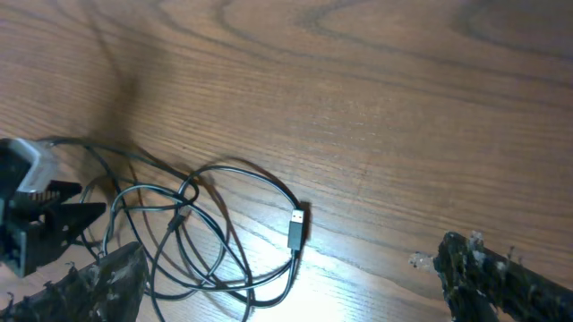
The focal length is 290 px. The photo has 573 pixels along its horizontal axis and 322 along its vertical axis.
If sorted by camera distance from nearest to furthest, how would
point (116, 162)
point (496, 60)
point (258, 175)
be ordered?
1. point (496, 60)
2. point (258, 175)
3. point (116, 162)

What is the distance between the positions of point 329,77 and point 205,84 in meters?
0.141

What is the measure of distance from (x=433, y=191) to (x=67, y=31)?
49.8 centimetres

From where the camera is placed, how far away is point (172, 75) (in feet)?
1.128

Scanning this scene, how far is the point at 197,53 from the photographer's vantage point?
331 mm

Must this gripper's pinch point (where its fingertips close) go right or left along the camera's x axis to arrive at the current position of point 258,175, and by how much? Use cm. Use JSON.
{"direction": "left", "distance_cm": 2.7}

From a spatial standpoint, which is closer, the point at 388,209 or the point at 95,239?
the point at 388,209

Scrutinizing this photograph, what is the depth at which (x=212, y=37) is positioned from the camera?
1.063 feet

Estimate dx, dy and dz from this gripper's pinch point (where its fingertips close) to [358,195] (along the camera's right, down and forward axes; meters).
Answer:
(0.072, 0.000, 0.186)

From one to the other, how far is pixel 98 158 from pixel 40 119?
12.6 cm

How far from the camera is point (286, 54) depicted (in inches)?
11.70

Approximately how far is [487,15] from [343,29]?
0.391ft

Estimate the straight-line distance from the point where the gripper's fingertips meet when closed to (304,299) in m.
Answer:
0.237

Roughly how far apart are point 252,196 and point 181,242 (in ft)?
0.373

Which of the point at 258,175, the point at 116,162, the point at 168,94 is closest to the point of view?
the point at 258,175

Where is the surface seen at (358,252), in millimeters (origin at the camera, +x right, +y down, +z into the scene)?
(73, 91, 283)

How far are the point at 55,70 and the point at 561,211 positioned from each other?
59.9cm

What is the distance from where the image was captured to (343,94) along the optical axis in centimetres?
28.1

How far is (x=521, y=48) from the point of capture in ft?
0.767

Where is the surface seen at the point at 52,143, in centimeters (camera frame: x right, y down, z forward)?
(-33.4, -2.3, 41.5)

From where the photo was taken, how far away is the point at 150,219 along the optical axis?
36.4cm

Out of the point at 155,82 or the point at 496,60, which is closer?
the point at 496,60

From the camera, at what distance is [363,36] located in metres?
0.272

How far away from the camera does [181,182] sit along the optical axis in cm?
34.6

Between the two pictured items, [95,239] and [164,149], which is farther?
[95,239]

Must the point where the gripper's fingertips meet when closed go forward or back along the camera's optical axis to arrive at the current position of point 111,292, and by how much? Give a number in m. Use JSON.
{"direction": "back", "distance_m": 0.017}

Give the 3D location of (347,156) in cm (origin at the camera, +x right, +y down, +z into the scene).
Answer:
(6.2, -0.3, 28.2)
